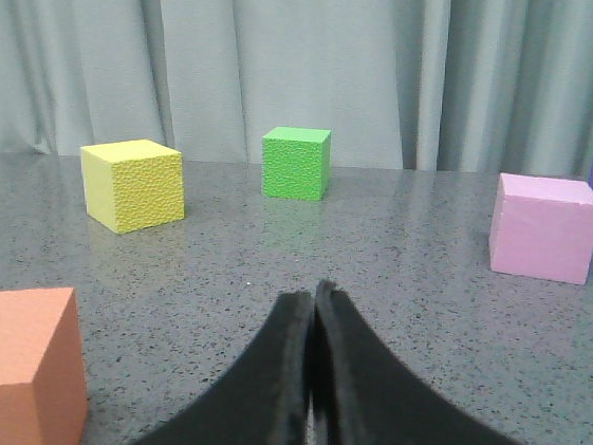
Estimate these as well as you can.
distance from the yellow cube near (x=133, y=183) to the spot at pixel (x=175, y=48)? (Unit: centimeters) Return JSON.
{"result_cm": 24.8}
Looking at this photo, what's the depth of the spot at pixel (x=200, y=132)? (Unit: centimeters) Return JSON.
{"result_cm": 63.4}
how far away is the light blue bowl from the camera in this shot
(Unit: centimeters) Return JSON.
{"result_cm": null}
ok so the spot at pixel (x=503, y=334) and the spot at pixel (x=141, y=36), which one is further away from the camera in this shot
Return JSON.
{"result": "spot at pixel (x=141, y=36)"}
